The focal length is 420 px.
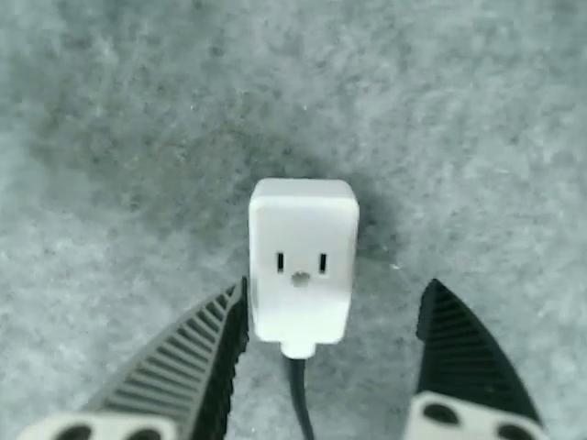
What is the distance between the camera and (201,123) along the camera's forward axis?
116 millimetres

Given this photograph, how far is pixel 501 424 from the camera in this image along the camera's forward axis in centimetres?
6.8

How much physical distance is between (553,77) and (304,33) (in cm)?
6.6

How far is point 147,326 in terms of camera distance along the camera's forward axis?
14.1 cm

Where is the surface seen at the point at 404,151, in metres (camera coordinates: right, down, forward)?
(0.034, -0.018, 0.117)

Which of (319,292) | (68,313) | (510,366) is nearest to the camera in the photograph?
(510,366)

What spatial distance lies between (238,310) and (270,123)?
51 mm

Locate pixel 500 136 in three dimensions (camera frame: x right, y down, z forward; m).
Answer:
(0.059, -0.022, 0.115)

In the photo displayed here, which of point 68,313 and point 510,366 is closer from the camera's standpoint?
point 510,366

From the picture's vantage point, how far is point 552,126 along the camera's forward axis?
11.4 centimetres

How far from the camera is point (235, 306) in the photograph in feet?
0.345

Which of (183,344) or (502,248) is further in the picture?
(502,248)

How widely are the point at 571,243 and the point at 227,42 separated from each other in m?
0.115

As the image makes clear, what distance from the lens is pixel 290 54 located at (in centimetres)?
10.9

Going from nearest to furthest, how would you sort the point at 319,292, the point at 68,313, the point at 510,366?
the point at 510,366
the point at 319,292
the point at 68,313

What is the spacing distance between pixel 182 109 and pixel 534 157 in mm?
99

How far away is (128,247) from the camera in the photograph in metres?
0.130

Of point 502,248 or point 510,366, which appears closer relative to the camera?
point 510,366

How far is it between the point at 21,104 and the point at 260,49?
6.7 cm

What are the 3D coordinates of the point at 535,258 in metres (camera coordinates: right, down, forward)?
(0.076, 0.013, 0.127)

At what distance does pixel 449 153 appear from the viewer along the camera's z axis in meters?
0.117

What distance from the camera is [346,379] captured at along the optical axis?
0.145 metres
